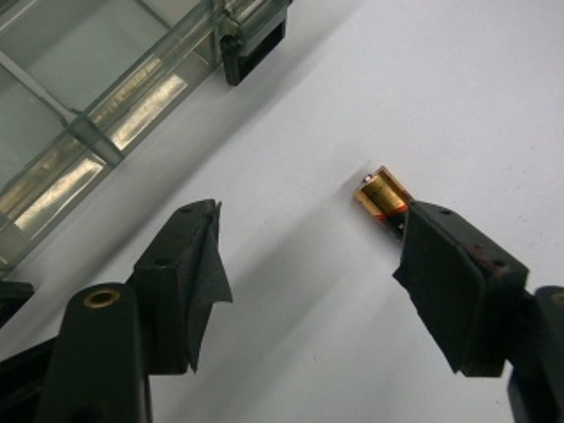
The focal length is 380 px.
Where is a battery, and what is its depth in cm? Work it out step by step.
Location: (379, 194)
Opposite edges: (372, 215), (402, 185)
Span in pixels = √((402 - 372)² + (215 - 185)²) = 42 px
Physical span ≈ 1.4 cm
Distance from the camera = focal length · physical span / span in pixels = 380 · 1.4 / 42 = 12.7 cm
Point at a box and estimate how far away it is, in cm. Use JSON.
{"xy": [30, 113], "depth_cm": 12.5}
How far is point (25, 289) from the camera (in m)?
0.11
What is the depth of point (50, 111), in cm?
12.6
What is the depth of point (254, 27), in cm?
10.9
